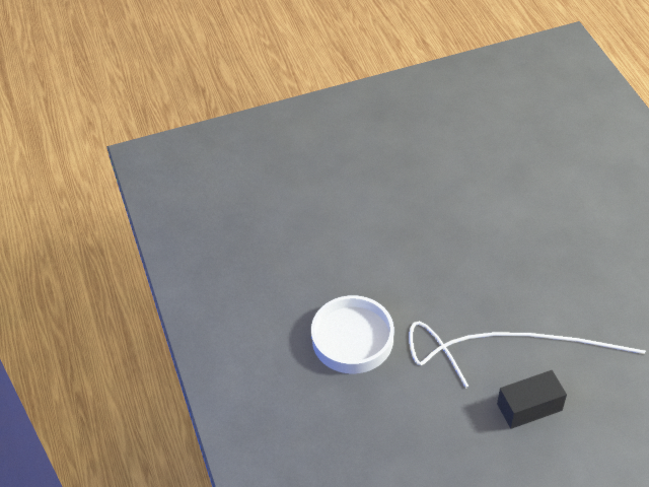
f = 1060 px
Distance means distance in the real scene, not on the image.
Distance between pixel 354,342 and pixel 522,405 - 0.17 metres
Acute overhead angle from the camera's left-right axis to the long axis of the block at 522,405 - 20°
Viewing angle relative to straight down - 39°
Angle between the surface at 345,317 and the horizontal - 0°
